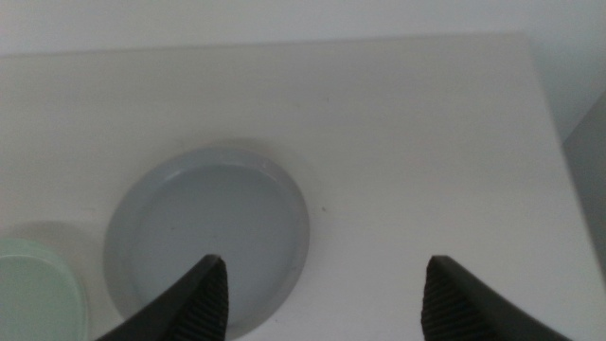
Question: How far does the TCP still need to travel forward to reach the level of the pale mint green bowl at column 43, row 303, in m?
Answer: 0.216 m

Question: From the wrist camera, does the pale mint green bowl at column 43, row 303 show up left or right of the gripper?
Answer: left

